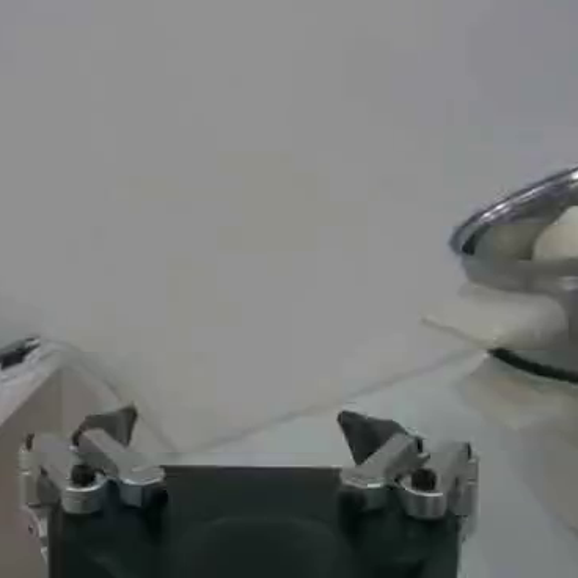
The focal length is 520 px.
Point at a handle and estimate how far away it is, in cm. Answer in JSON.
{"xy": [497, 318], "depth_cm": 29.3}
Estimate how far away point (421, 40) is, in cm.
61.1
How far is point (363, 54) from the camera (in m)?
0.623
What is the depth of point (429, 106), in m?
0.628
